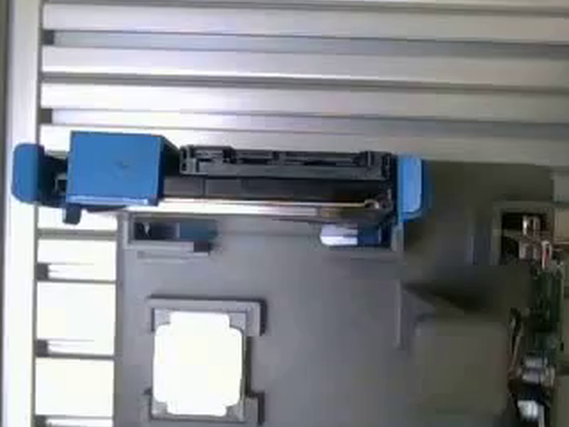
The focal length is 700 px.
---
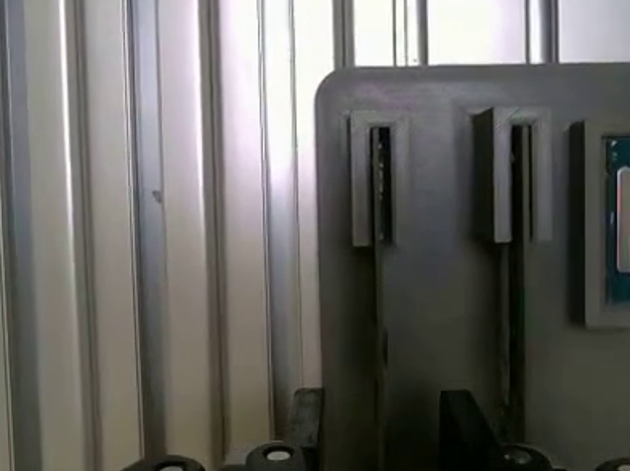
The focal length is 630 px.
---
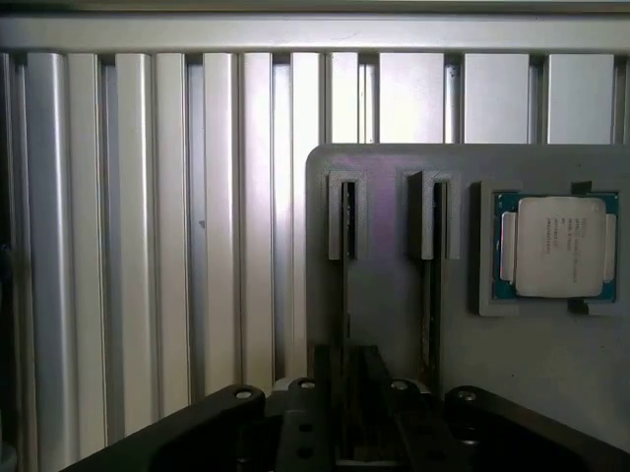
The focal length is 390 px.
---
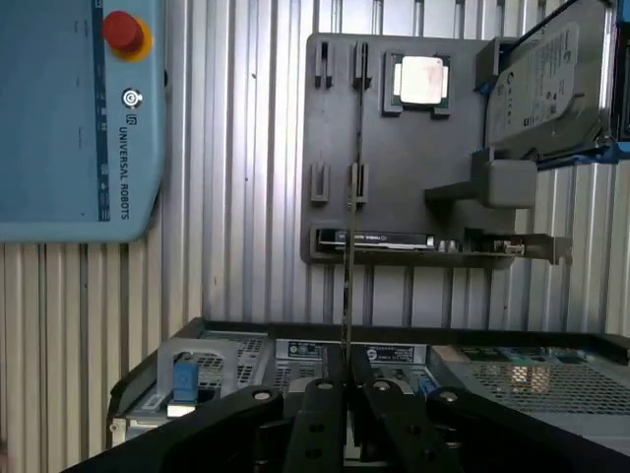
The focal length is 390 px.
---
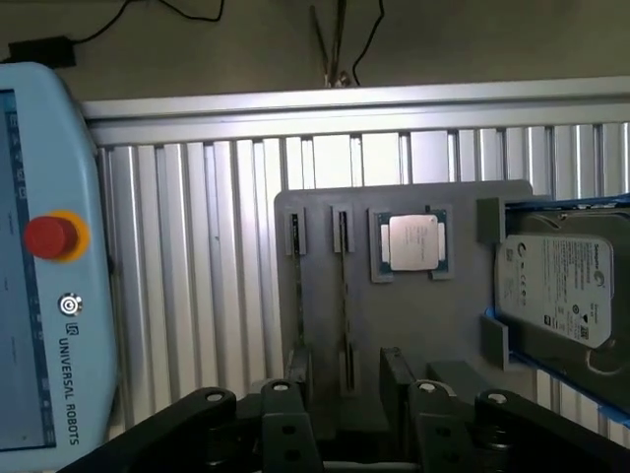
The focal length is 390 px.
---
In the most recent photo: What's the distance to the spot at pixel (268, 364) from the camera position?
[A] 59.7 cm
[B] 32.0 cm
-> [B] 32.0 cm
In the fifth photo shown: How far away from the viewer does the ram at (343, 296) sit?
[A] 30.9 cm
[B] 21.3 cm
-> [A] 30.9 cm
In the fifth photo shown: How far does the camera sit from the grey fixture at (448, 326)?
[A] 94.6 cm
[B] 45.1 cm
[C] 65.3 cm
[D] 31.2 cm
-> [D] 31.2 cm
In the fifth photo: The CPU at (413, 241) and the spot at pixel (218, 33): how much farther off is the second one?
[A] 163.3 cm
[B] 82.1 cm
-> [B] 82.1 cm
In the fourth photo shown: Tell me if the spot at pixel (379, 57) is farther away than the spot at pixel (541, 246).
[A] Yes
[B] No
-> [A] Yes
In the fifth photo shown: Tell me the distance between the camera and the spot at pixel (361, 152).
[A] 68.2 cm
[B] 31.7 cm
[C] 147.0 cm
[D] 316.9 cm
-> [B] 31.7 cm
